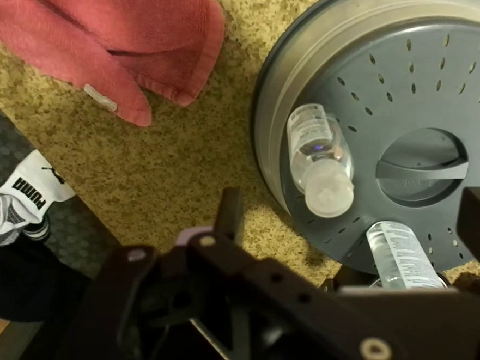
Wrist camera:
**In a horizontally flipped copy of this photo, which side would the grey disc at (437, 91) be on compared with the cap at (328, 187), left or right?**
Left.

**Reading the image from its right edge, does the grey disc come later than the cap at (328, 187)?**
No.

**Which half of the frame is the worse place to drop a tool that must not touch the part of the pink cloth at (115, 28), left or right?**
Left.

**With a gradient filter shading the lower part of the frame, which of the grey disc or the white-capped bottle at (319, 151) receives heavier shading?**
The white-capped bottle.

